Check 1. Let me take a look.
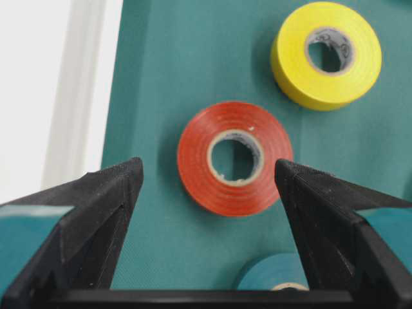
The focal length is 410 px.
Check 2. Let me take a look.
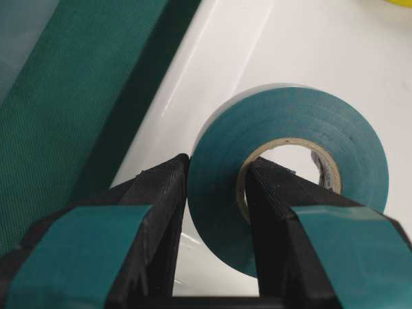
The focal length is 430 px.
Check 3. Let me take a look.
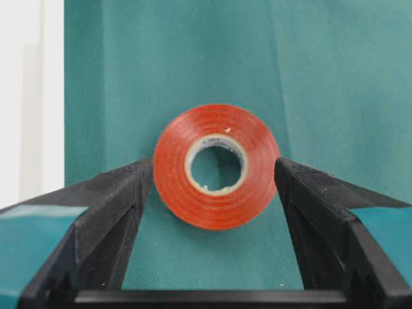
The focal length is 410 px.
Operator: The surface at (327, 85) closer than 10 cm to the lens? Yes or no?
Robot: No
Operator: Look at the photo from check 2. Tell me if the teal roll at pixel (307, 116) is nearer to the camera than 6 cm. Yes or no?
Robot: No
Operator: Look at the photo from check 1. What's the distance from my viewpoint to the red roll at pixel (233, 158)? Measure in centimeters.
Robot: 27.5
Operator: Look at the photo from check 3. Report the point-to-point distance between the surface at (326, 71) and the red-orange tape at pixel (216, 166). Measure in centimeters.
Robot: 9.7
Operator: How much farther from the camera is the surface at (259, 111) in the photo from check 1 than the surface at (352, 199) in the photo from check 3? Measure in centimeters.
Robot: 15.7
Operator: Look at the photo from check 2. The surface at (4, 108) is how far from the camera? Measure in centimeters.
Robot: 24.8
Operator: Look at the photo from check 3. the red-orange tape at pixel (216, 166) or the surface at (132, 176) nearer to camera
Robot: surface at (132, 176)
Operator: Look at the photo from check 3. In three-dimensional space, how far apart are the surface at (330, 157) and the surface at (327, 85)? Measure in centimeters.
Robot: 4.8
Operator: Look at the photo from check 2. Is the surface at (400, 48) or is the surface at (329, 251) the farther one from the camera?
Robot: surface at (400, 48)
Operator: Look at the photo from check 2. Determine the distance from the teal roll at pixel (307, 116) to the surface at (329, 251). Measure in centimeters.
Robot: 5.8
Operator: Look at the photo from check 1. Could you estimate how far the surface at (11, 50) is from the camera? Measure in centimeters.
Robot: 27.0
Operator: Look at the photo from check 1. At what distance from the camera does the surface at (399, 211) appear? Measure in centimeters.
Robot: 9.3
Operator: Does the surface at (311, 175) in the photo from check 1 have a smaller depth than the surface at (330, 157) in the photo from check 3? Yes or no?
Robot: Yes
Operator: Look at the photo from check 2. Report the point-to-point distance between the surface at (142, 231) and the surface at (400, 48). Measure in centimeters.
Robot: 19.2
